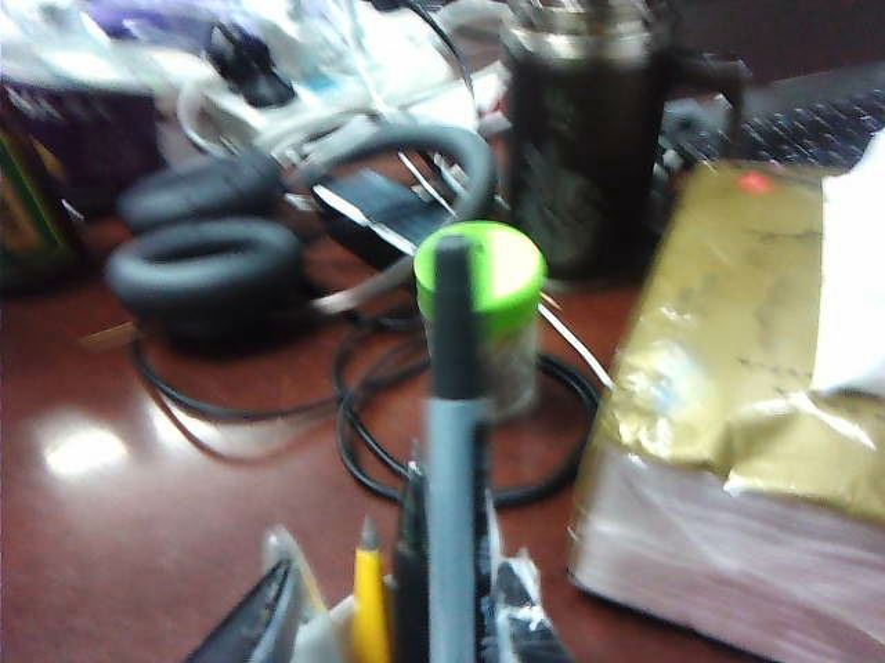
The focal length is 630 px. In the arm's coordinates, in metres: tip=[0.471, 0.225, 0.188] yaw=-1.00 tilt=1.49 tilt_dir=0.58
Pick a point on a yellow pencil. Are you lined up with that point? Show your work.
Yellow pencil: pixel (367, 594)
Going straight down, the gripper lands at: (414, 659)
Error right in the image ≈ -0.008 m
Error up in the image ≈ 0.009 m
Image right, in the arm's axes = (cos(yaw), sin(yaw)) = (cos(-1.00), sin(-1.00)) = (0.540, -0.841)
Image up, in the arm's axes = (-sin(yaw), cos(yaw)) = (0.841, 0.540)
Move = error right × image right + error up × image up = -0.008 × (0.540, -0.841) + 0.009 × (0.841, 0.540) = (0.003, 0.012) m
Goal = tip + move = (0.471, 0.225) + (0.003, 0.012) = (0.474, 0.237) m
Length of the move = √(0.003² + 0.012²) = 0.012 m
Lined up (within 0.02 m)? 0.012 < 0.02, so yes
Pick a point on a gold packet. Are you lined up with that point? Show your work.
Gold packet: pixel (733, 318)
Going straight down, the gripper lands at: (414, 659)
Error right in the image ≈ 0.091 m
Error up in the image ≈ 0.106 m
Image right, in the arm's axes = (cos(yaw), sin(yaw)) = (cos(-1.00), sin(-1.00)) = (0.540, -0.841)
Image up, in the arm's axes = (-sin(yaw), cos(yaw)) = (0.841, 0.540)
Move = error right × image right + error up × image up = 0.091 × (0.540, -0.841) + 0.106 × (0.841, 0.540) = (0.138, -0.019) m
Goal = tip + move = (0.471, 0.225) + (0.138, -0.019) = (0.609, 0.206) m
Length of the move = √(0.138² + (-0.019)²) = 0.139 m
Lined up (within 0.02 m)? 0.139 ≥ 0.02, so no
